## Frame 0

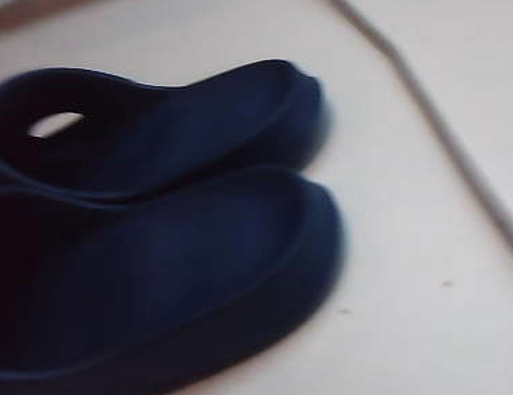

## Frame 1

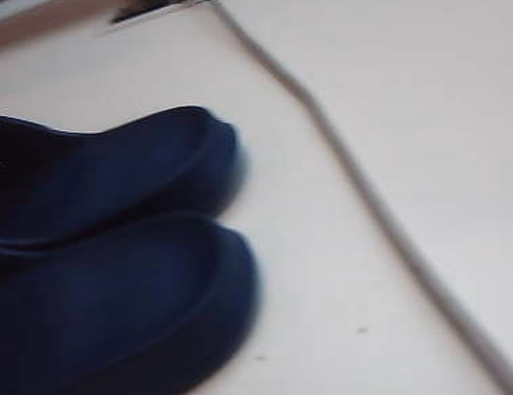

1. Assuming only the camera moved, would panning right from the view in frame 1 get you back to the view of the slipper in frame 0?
no
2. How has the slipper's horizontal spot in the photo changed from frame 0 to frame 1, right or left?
left
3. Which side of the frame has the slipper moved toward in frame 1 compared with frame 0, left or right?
left
